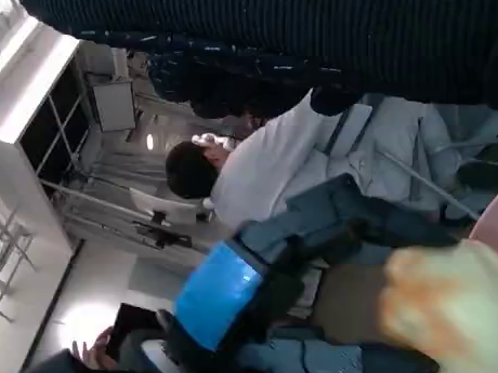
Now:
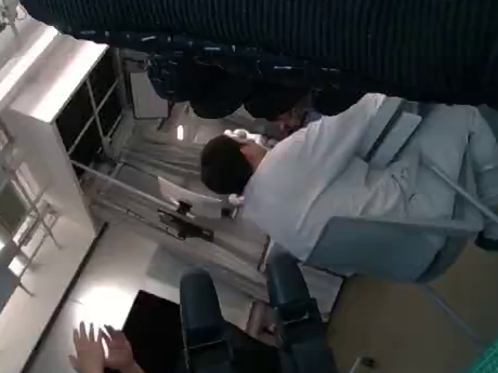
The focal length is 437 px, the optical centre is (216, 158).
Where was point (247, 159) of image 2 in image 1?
[211, 162]
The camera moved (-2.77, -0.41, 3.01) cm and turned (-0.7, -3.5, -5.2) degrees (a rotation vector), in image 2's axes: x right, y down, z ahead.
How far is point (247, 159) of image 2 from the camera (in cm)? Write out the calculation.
In image 1: (211, 162)
Lens distortion: small
With the camera's turn undone = (211, 162) rotated by (0.7, 3.5, 5.2) degrees = (238, 157)
Disparity in x = 238 − 247 = -9 px, too small to triangulate
Depth by eye ≈ 136.3 cm
